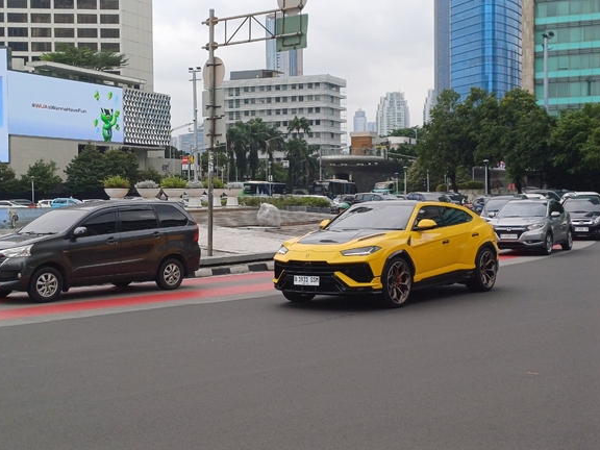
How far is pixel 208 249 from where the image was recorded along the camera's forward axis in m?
20.3

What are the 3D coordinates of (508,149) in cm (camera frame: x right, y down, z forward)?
(1716, -621, 6525)

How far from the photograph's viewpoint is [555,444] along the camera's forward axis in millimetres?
5321

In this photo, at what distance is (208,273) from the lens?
18571mm

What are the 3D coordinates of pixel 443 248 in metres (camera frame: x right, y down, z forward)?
(2.29, 0.38, 12.71)

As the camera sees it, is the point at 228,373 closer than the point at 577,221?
Yes

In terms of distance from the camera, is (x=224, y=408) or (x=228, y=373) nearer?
(x=224, y=408)

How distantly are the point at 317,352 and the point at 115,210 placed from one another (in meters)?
7.17

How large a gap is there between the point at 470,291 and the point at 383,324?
4163 mm

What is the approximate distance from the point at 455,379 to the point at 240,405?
2069 millimetres

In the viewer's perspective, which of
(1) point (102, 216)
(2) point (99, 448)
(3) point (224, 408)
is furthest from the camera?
(1) point (102, 216)

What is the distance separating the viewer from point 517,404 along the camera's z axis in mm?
6298

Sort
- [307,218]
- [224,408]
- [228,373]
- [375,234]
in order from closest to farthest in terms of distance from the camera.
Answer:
[224,408], [228,373], [375,234], [307,218]

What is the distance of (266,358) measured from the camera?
8111mm

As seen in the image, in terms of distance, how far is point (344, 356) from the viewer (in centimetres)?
820

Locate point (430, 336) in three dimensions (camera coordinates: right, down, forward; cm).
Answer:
(154, 132, 934)

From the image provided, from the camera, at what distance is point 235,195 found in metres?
42.6

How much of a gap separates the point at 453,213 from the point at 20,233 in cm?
756

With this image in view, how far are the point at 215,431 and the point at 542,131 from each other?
61.9 meters

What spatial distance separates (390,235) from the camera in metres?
11.8

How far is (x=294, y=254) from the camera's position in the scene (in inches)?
459

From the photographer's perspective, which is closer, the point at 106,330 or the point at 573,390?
the point at 573,390

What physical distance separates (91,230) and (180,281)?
2171mm
